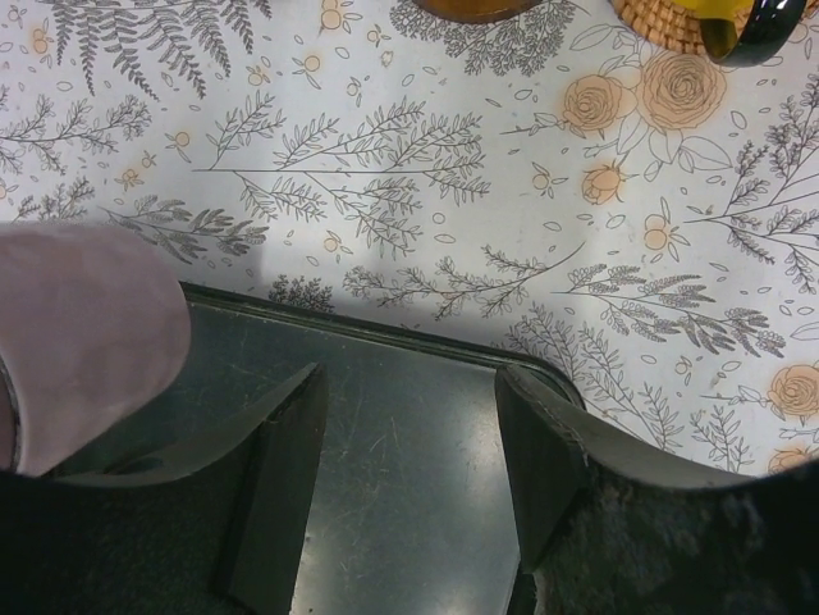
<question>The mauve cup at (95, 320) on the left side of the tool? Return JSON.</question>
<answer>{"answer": true}</answer>
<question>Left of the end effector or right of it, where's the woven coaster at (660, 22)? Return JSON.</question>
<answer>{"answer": "right"}</answer>
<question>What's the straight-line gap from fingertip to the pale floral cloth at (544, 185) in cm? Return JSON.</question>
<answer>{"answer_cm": 15}</answer>
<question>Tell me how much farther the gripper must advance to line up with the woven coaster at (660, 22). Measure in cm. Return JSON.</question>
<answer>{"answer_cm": 17}</answer>
